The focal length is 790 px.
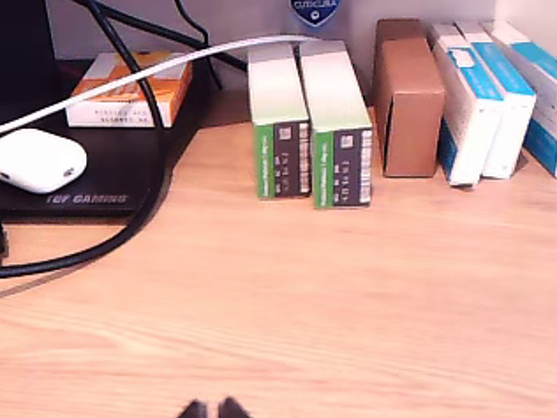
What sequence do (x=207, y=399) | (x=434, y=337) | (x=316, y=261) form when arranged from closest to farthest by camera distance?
(x=207, y=399)
(x=434, y=337)
(x=316, y=261)

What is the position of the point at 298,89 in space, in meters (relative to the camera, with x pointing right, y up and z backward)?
(0.012, 0.072, -0.485)

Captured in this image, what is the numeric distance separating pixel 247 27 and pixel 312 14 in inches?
1.96

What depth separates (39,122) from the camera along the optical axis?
52.4 cm

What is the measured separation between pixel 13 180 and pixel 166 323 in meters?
0.151

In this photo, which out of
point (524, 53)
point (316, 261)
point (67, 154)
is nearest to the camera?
point (316, 261)

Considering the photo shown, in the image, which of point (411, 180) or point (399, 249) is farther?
point (411, 180)

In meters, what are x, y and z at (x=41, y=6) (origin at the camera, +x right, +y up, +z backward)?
(-0.163, 0.140, -0.544)

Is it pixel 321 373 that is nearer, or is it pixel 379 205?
pixel 321 373

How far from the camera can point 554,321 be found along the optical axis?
36.1 centimetres

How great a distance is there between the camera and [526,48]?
53.7 cm

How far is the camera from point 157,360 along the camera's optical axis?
1.111 ft

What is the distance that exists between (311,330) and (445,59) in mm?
245

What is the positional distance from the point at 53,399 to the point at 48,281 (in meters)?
0.092

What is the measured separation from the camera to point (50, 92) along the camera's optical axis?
569 mm

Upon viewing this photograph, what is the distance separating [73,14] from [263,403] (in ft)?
1.376

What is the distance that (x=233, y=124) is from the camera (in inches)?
22.62

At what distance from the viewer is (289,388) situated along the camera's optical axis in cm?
32.2

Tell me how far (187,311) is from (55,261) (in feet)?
0.249

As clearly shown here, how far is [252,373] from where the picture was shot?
0.331m

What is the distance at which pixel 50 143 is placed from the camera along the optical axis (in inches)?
18.31

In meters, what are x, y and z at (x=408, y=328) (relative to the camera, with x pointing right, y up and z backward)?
(0.057, -0.053, -0.357)

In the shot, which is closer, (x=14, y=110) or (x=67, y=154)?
(x=67, y=154)
